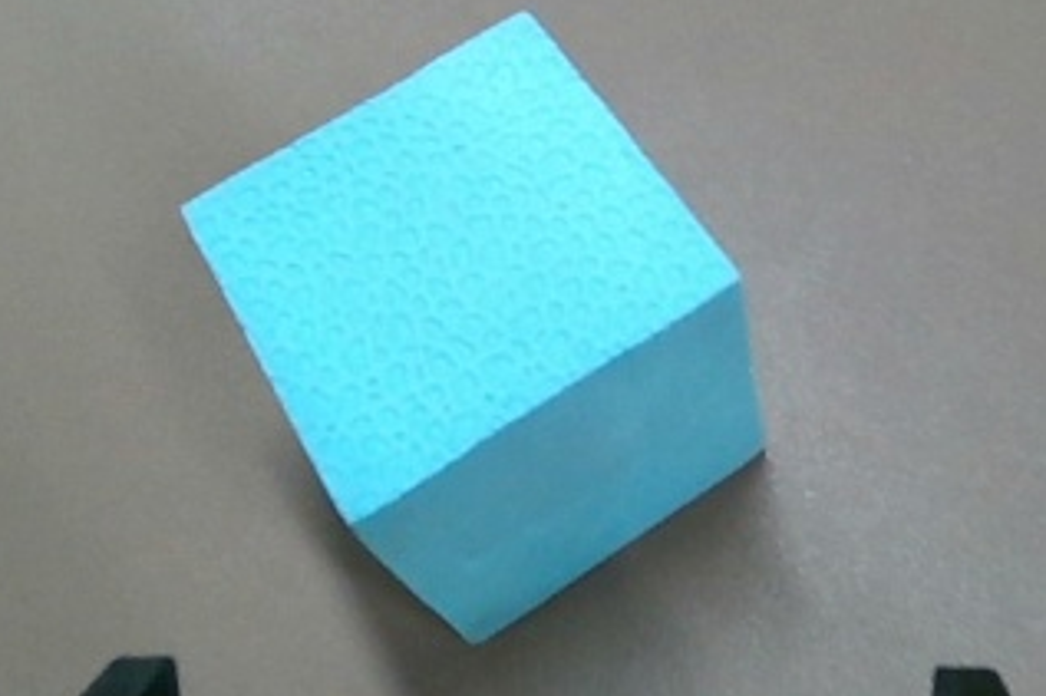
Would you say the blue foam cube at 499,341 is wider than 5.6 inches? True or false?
False
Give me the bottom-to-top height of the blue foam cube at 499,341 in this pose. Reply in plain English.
I'd say 2.5 inches.
